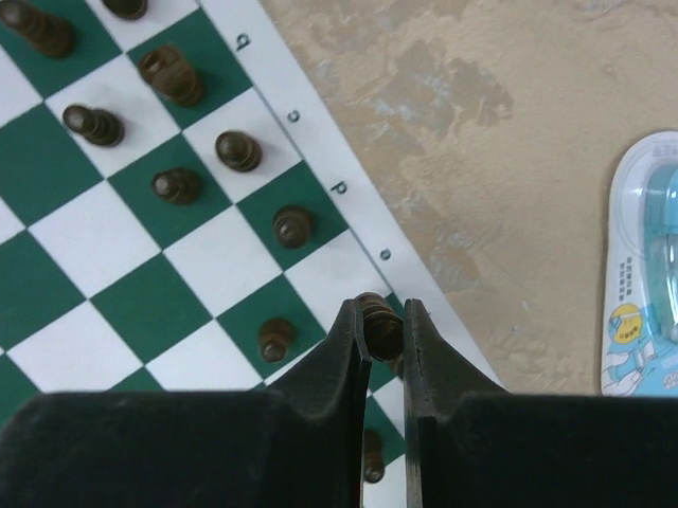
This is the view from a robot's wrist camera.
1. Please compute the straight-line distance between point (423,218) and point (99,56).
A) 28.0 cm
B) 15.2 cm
B) 15.2 cm
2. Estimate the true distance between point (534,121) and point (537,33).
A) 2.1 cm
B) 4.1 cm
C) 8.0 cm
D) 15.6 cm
B) 4.1 cm
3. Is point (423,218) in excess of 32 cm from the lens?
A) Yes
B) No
B) No
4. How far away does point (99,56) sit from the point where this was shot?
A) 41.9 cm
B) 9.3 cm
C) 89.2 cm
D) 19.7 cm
D) 19.7 cm
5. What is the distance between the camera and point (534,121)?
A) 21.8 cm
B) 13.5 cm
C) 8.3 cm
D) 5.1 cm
A) 21.8 cm
